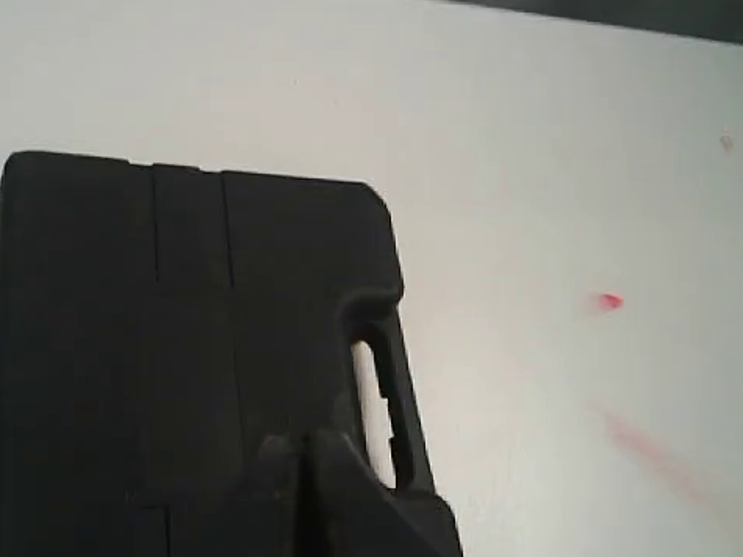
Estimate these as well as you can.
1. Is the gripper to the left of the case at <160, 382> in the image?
nope
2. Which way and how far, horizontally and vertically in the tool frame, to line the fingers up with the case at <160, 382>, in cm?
6.2 cm to the left; 7.7 cm down
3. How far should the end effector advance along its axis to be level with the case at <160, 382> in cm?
21.1 cm
